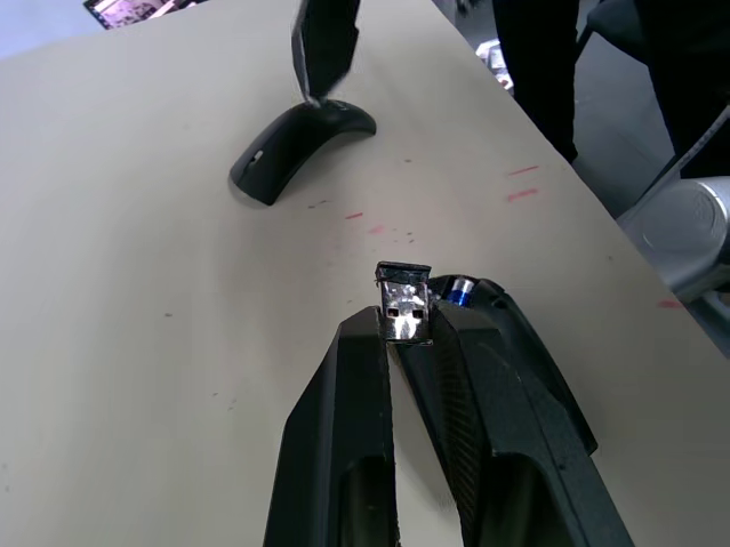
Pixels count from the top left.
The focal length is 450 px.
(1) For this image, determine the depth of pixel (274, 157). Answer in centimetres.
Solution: 30.2 centimetres.
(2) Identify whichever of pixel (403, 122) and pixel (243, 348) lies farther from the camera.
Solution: Pixel (403, 122).
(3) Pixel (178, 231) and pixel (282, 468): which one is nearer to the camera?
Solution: Pixel (282, 468).
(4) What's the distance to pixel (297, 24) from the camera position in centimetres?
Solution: 21.2 centimetres.
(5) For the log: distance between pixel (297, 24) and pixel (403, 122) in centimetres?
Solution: 13.3 centimetres.
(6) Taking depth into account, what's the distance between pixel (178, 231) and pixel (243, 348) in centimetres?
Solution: 11.8 centimetres.
